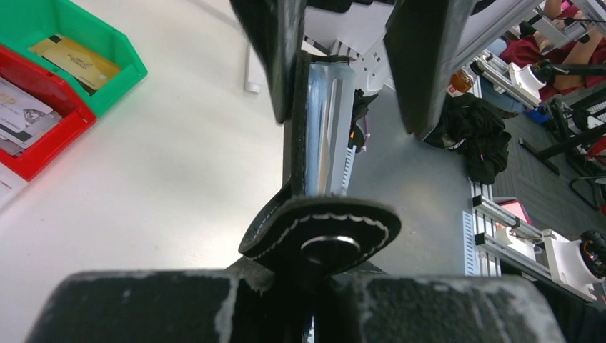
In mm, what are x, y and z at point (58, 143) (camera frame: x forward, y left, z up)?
(403, 328, 39)

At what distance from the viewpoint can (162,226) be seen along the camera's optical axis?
0.446m

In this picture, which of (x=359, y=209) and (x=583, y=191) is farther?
(x=583, y=191)

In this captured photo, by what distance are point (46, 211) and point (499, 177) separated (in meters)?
2.892

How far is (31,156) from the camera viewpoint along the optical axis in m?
0.374

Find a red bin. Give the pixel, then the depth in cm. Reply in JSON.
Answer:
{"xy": [53, 132], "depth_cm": 39.4}

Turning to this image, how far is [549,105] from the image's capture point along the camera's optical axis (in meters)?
3.776

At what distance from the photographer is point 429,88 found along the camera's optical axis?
120mm

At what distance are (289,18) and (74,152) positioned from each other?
0.464m

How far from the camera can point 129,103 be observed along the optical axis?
0.500 m

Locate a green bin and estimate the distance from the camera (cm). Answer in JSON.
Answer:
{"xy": [114, 50], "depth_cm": 48.6}

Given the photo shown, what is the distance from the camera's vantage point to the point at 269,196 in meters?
0.549

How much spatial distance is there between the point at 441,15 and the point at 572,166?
4376 millimetres

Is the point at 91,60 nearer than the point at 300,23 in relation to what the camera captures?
No

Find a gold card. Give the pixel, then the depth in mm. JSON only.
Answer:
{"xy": [75, 61], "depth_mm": 475}

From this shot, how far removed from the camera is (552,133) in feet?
11.722

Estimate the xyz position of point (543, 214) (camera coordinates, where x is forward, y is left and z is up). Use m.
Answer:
(2.621, -2.017, -0.361)

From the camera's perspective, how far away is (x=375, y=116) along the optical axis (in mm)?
790

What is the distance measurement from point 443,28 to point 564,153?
14.381 feet

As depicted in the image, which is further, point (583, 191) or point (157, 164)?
point (583, 191)
